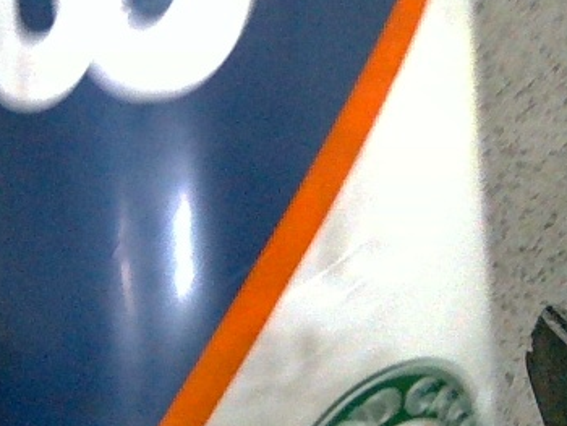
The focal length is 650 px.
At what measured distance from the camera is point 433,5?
75mm

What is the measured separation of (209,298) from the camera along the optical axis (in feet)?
0.222

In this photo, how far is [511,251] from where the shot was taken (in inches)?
6.79

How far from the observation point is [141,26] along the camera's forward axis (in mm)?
64

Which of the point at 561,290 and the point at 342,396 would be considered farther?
the point at 561,290

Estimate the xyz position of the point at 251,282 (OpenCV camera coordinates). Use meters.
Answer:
(-0.003, 0.007, 0.068)

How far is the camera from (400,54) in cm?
7.3

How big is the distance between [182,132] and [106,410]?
0.031m

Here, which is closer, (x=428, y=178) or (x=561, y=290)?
(x=428, y=178)

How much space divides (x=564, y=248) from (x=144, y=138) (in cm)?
14.8

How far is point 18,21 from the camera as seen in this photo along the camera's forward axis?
0.067 m

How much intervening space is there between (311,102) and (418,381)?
34 mm

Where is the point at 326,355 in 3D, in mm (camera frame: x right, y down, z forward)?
(4, 15, 72)

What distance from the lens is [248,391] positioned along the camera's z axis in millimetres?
69

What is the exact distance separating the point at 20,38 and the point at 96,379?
0.126 ft

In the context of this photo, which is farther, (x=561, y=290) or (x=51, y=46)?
(x=561, y=290)

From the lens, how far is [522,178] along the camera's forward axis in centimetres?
17.4

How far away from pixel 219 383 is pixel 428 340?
25 mm

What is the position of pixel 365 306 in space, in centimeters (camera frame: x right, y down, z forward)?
(0.9, 1.0, 7.3)

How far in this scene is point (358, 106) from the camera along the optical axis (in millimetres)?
71
